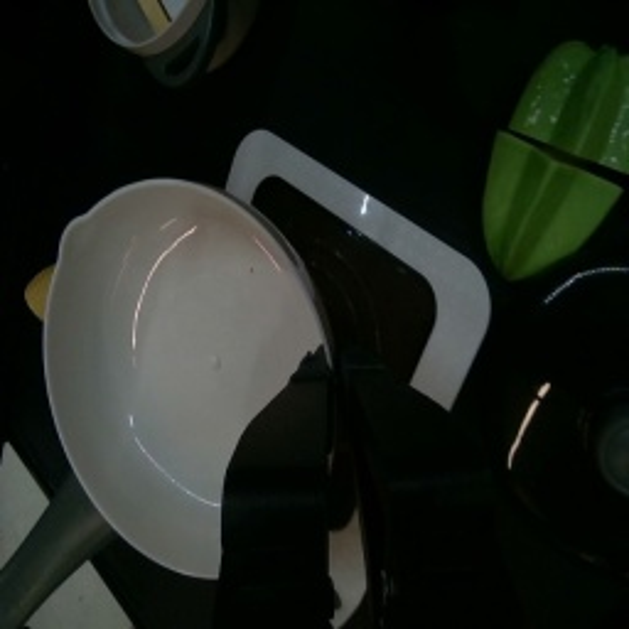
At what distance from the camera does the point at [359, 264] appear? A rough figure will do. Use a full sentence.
The photo places the point at [359, 264] at a depth of 19 cm.
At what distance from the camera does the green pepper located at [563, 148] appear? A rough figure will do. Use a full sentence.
The photo places the green pepper located at [563, 148] at a depth of 15 cm.
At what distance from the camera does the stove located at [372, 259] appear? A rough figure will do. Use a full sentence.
The photo places the stove located at [372, 259] at a depth of 19 cm.
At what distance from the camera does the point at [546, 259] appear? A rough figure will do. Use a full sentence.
The photo places the point at [546, 259] at a depth of 16 cm.
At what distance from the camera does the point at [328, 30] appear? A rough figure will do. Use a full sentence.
The photo places the point at [328, 30] at a depth of 22 cm.
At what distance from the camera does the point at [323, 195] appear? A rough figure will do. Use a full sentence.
The photo places the point at [323, 195] at a depth of 20 cm.
